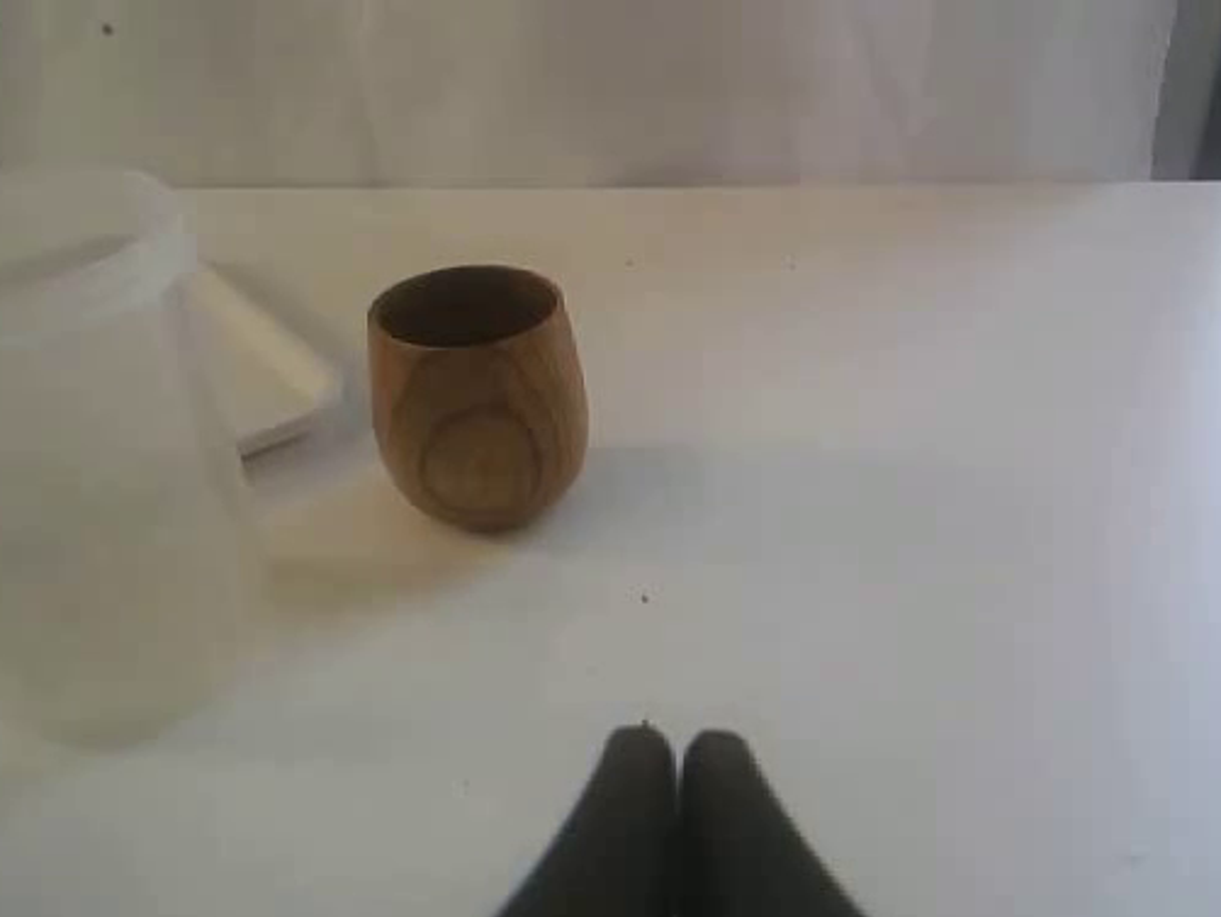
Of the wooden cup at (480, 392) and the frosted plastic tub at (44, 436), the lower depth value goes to the frosted plastic tub.
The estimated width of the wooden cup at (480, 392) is 3 inches.
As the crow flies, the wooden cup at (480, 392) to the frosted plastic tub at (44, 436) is 6 inches.
